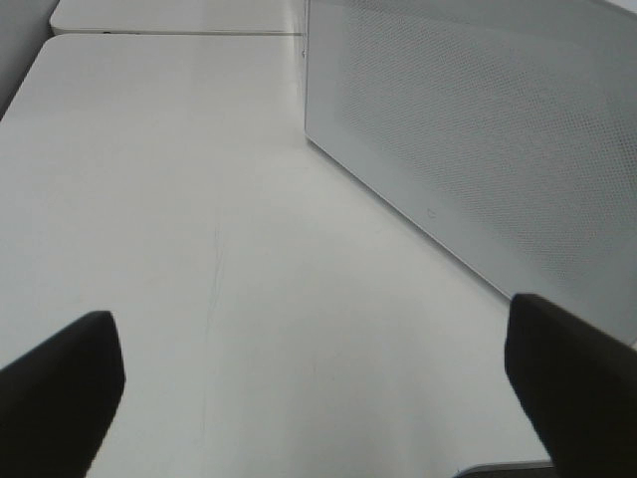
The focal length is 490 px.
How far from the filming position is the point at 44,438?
89 millimetres

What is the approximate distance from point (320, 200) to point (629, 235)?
274 mm

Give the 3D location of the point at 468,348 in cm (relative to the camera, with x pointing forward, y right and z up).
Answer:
(39.9, 12.2, -10.6)

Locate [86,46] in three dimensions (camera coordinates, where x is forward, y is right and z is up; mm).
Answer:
(676, -314, 233)

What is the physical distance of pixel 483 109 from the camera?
0.346 metres

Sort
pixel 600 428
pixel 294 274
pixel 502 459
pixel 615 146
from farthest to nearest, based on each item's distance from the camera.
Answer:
pixel 294 274 > pixel 502 459 > pixel 615 146 > pixel 600 428

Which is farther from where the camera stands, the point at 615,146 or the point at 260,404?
the point at 260,404

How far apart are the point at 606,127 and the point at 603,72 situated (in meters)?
0.032

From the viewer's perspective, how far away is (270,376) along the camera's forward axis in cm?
37.7

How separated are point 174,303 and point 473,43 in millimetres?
306

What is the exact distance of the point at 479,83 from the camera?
1.114 feet

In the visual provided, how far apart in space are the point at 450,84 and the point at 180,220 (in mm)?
277

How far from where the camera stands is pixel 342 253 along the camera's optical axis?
1.503 ft

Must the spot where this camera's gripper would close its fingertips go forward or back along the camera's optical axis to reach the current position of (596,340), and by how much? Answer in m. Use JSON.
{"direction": "back", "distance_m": 0.026}

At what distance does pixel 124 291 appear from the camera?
42.4cm

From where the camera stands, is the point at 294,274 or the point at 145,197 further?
the point at 145,197

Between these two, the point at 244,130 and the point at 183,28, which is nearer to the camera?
the point at 244,130

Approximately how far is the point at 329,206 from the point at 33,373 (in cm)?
41.4

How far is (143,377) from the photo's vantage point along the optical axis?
374 millimetres

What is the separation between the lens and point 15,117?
572mm

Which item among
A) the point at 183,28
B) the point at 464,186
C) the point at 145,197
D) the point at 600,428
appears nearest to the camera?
the point at 600,428

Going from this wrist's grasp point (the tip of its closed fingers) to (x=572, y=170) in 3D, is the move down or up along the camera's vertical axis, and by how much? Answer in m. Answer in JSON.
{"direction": "up", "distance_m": 0.061}

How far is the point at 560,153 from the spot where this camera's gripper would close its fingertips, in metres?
0.258

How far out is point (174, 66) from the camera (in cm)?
65.1

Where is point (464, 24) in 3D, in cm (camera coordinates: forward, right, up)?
(32.7, 9.8, 12.8)

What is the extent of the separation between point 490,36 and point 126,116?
0.426 meters

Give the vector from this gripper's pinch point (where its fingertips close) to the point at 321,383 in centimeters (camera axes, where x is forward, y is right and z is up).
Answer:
(25.4, 0.4, -9.5)
